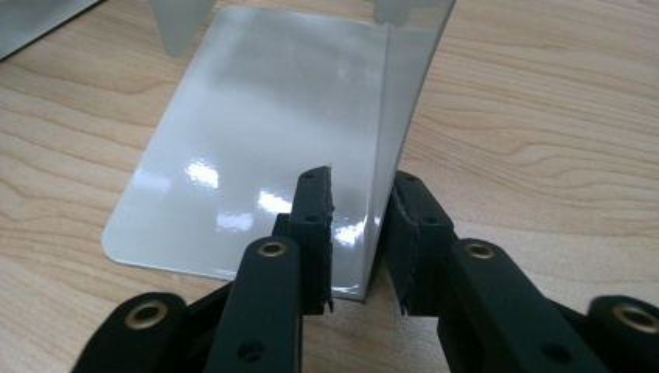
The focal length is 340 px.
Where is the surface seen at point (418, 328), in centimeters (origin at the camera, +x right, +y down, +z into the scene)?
(2.6, 4.2, 9.8)

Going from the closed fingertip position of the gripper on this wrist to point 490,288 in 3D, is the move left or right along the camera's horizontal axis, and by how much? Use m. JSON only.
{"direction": "right", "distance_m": 0.019}

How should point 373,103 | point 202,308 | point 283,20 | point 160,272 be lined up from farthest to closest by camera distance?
point 283,20 → point 373,103 → point 160,272 → point 202,308

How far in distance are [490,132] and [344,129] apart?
0.06 metres

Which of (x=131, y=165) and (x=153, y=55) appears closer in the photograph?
(x=131, y=165)

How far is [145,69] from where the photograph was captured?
0.15m

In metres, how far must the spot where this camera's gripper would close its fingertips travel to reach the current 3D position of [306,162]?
0.03

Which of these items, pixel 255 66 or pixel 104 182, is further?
pixel 255 66

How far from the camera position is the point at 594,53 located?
0.17m

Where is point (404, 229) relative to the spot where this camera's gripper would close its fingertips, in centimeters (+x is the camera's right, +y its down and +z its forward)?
(0.8, 0.3, -3.6)

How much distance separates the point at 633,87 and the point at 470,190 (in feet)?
0.34

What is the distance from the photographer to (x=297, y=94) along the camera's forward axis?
0.471 feet

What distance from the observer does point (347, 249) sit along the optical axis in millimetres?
109

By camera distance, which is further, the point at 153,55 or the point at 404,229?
the point at 153,55

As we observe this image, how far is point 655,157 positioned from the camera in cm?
13.4

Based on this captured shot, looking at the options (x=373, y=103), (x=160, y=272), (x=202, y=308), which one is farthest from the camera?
(x=373, y=103)

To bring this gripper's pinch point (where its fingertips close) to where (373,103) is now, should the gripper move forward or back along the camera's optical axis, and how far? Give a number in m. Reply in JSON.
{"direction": "forward", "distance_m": 0.031}

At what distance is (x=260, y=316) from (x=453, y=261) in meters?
0.04

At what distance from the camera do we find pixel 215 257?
0.351ft

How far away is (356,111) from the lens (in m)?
0.14

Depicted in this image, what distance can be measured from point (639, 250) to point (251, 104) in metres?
0.15

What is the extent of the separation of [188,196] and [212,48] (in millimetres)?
78

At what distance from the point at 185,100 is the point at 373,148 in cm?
8.0

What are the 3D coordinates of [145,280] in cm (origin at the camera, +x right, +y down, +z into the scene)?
(-5.6, 2.9, 10.3)

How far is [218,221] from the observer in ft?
0.37

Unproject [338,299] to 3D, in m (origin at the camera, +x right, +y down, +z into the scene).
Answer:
(0.003, 0.034, 0.102)

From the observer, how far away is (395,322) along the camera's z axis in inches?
3.89
